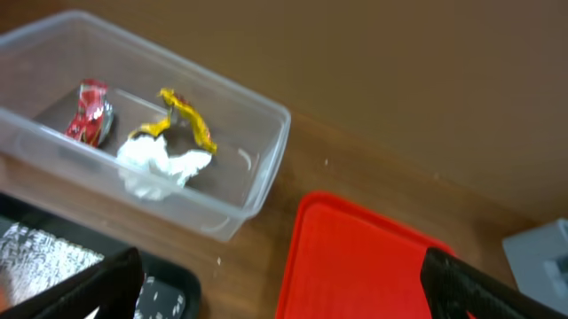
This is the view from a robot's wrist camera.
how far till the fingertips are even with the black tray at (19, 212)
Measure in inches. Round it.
6 inches
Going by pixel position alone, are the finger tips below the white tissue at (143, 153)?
yes
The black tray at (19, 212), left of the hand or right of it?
left
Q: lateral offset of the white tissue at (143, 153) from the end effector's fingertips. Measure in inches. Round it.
7 inches left
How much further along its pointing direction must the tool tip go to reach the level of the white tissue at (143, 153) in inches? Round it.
9 inches
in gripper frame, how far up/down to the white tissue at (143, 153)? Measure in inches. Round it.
3 inches down
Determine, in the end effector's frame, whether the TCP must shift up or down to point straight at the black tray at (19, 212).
down
